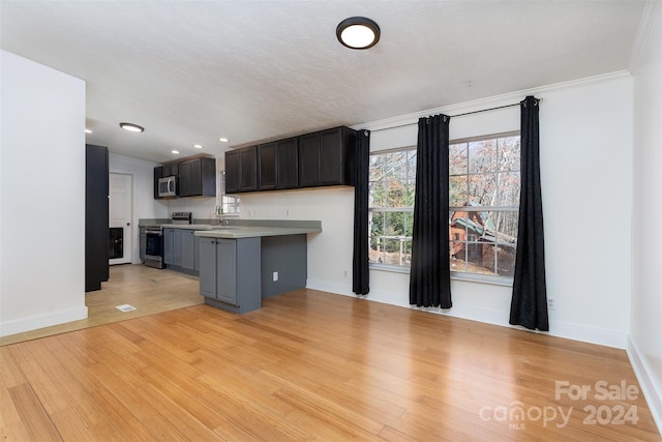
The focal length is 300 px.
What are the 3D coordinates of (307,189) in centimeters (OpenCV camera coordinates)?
(-37, -49, 470)

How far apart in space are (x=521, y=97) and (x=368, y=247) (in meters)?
2.40

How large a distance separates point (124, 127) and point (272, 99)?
2831 millimetres

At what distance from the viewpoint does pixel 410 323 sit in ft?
10.4

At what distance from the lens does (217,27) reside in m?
2.14

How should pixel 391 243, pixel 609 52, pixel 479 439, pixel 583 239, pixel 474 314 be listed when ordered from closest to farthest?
1. pixel 479 439
2. pixel 609 52
3. pixel 583 239
4. pixel 474 314
5. pixel 391 243

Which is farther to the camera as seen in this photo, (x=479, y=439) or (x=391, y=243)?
(x=391, y=243)

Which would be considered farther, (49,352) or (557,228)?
(557,228)

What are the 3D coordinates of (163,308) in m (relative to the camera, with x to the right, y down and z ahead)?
(-2.01, 1.06, 3.58)

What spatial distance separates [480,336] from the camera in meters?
2.80

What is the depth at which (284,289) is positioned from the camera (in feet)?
14.6

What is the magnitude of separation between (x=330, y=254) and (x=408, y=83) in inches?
102

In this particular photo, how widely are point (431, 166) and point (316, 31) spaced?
196cm

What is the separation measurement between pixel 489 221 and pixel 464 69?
1.60 metres

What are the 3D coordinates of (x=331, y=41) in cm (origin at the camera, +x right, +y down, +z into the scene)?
(0, -137, 227)

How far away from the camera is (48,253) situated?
113 inches

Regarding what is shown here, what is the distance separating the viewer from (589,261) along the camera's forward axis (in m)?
2.69

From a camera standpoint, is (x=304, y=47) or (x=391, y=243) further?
(x=391, y=243)

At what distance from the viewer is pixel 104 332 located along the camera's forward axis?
110 inches

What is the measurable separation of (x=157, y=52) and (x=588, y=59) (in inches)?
139

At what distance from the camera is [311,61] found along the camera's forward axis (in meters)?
2.57

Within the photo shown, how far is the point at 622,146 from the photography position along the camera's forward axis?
8.36 ft

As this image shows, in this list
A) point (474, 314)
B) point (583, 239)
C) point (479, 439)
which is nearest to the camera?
point (479, 439)
